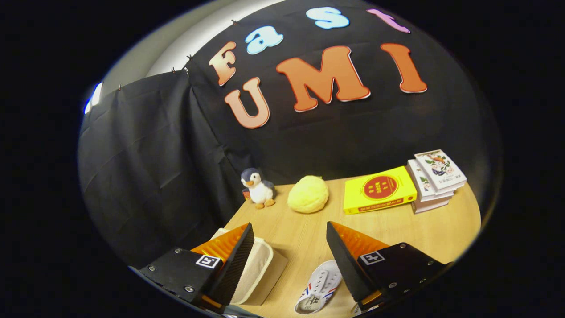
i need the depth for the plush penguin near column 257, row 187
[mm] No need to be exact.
681
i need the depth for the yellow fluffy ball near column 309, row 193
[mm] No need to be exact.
519
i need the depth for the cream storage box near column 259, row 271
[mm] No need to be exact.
245
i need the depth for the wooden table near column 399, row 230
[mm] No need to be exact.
287
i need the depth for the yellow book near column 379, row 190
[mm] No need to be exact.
435
